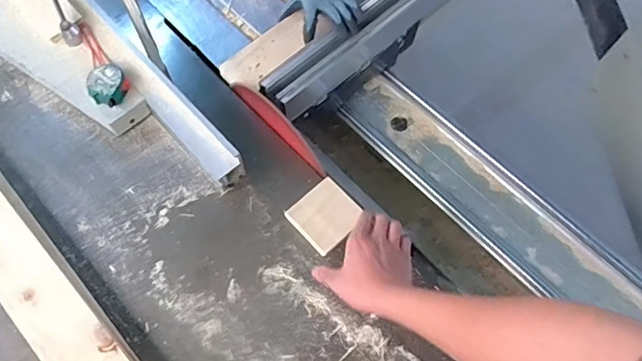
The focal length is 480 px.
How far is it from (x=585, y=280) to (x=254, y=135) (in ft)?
1.97

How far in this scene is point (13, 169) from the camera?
76.7 cm

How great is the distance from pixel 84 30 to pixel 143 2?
0.15 meters

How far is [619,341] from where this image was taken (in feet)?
1.20

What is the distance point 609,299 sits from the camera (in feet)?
2.63

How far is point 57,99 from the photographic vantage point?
82.1 cm

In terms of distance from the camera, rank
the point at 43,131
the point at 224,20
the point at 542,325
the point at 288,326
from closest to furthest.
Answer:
the point at 542,325, the point at 288,326, the point at 43,131, the point at 224,20

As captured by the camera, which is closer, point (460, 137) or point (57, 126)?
point (57, 126)

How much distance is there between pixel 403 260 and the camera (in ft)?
2.09

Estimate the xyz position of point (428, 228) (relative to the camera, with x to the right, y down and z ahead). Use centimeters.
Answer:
(20.2, 9.2, 92.8)

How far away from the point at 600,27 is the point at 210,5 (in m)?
1.28

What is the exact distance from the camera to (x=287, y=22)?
0.88m

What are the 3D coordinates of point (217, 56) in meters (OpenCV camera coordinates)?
(-0.196, -0.232, 0.886)

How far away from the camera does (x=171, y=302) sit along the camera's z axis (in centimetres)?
69.7

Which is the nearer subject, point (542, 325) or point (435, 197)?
point (542, 325)

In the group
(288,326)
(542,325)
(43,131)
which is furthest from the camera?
(43,131)

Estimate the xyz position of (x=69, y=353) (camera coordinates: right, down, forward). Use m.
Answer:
(-0.340, 0.233, 0.615)

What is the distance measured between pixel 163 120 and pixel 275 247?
0.28 meters

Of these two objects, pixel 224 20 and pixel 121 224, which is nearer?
pixel 121 224

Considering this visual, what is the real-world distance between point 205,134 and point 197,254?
0.19 meters

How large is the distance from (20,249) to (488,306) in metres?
0.64

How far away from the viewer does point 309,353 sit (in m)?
0.67

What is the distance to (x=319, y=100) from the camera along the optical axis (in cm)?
87.2
